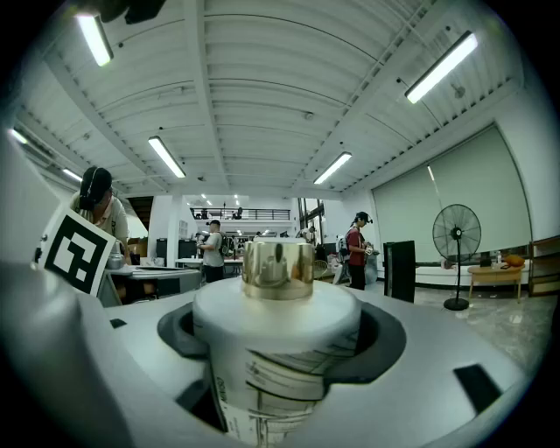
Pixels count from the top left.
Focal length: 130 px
the surface at (332,155) depth value ... 2.38 m
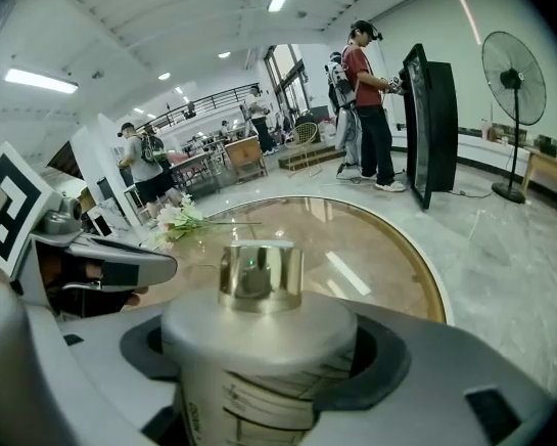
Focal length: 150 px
the surface at (290,166) depth value ... 2.61 m
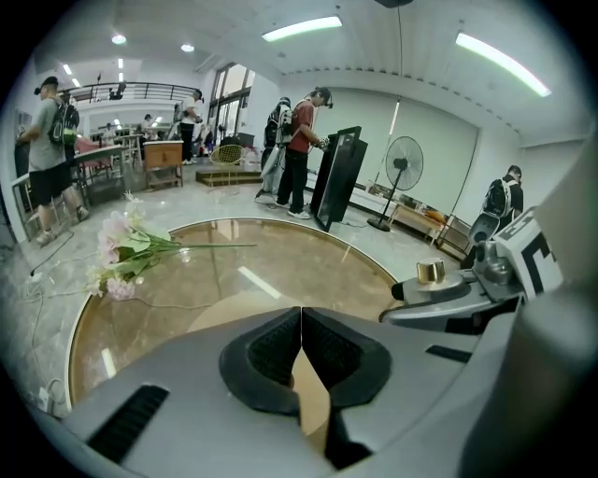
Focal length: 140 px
the surface at (202,125) depth value ... 4.27 m
